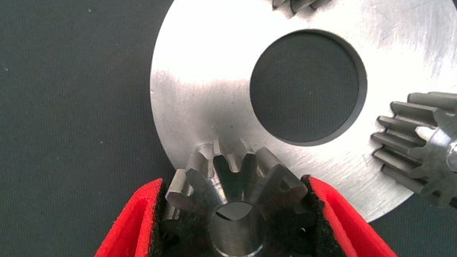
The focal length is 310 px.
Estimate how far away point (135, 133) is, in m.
0.141
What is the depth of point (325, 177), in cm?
13.7
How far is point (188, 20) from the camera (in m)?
0.127
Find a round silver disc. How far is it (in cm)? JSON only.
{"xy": [203, 80], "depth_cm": 13.1}
